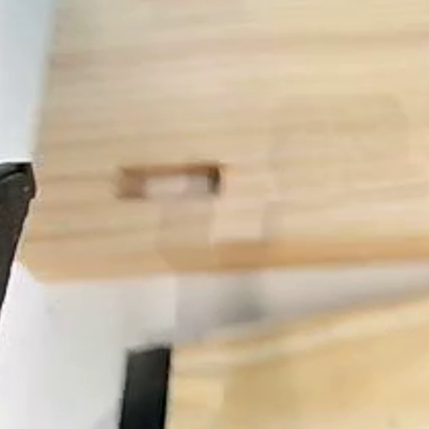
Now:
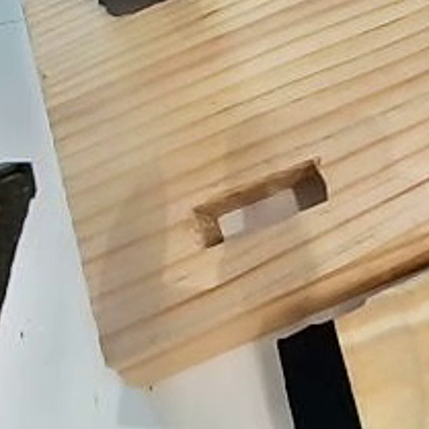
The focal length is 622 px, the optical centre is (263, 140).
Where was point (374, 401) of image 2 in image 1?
[180, 414]
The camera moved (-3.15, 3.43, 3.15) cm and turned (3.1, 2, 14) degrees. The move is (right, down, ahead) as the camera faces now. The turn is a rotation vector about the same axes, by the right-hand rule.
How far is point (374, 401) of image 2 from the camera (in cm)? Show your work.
In image 1: (180, 414)
Lens distortion: small
Without the rotation = (180, 414) rotated by (-3.1, -2, -14) degrees = (231, 471)
Parallax in x = 231 − 374 = -143 px
Pixels from centre = 231 − 263 = -32 px
Depth = (focal length × move right − pixels from centre × move ahead) / parallax = (622 × (-3.15) − (-32) × 3.15) / (-143) = (-1959.3 − (-100.8)) / (-143) = -1858.5 / (-143) = 13.0 cm
